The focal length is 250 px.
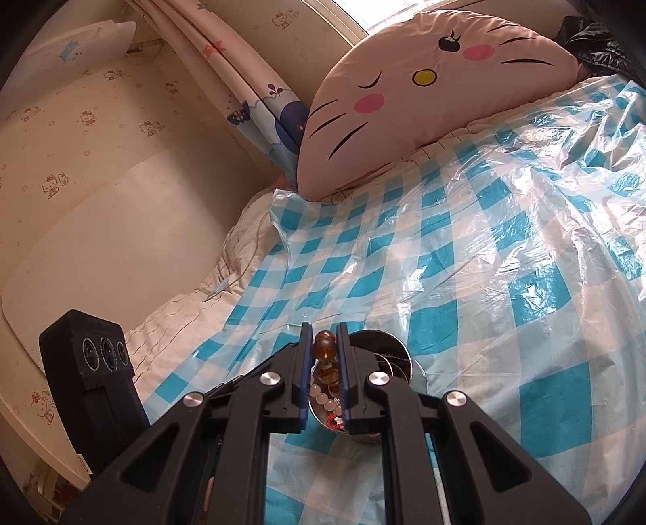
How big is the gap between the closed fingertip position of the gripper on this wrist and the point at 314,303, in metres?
0.29

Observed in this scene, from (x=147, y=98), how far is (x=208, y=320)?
1.19 meters

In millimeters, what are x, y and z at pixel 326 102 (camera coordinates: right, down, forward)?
(8, -561, 689)

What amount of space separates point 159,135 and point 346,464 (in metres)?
1.26

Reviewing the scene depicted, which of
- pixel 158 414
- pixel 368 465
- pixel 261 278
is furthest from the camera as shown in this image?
pixel 261 278

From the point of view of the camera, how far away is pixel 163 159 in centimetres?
81.4

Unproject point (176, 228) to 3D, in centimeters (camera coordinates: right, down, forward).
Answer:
(-55.7, -16.0, 81.0)

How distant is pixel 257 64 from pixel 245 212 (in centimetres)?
63.7

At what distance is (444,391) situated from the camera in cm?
17.2

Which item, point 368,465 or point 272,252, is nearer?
point 368,465

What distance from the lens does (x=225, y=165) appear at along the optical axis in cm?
106.0

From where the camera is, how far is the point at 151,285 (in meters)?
0.69

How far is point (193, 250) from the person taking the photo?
84.2 cm

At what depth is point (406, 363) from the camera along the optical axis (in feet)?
0.59

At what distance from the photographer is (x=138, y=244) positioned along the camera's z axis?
2.245 ft

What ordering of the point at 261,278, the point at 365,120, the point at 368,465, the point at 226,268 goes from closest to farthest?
the point at 368,465, the point at 261,278, the point at 365,120, the point at 226,268

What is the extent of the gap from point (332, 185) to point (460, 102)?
1.645ft

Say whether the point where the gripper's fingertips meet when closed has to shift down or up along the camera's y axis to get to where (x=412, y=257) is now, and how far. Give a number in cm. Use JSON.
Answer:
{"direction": "up", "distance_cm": 5.6}

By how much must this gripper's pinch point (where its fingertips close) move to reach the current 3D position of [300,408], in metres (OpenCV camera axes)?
(-0.008, 0.006, -0.061)

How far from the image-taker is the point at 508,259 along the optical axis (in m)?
0.21

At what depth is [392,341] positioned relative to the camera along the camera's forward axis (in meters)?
0.20

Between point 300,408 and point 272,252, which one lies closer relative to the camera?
point 300,408

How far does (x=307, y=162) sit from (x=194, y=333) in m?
0.64

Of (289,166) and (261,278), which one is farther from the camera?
(289,166)

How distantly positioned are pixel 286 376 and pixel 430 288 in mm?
234

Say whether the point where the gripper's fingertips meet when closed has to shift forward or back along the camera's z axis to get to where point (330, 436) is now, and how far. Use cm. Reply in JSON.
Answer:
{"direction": "forward", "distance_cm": 7.3}

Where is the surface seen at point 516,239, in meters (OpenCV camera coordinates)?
(0.217, -0.036, 0.217)
